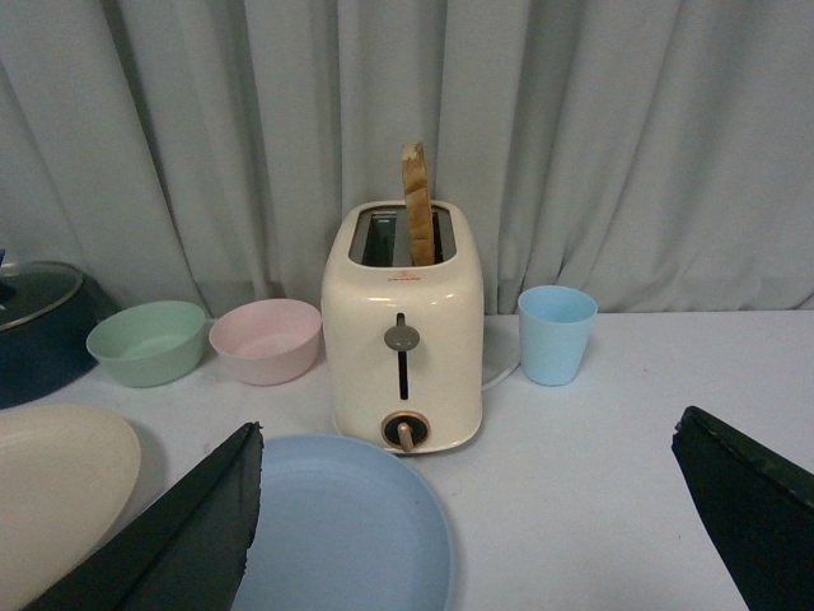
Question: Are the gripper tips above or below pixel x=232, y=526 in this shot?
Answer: The gripper tips appear above pixel x=232, y=526 in the shot.

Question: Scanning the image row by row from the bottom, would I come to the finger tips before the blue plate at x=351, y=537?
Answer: No.

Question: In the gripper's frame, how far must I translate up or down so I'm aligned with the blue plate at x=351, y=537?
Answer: It's 25.8 centimeters down.

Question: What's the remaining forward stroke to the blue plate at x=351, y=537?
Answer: Estimated 16.0 centimeters.

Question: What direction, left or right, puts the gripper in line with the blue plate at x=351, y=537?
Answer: Left, as far as I can tell.

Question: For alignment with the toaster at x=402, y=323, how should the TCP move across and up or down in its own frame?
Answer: It's 1.2 centimeters left and 12.0 centimeters down.

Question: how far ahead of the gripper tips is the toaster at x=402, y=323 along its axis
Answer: Looks like 23.4 centimeters.

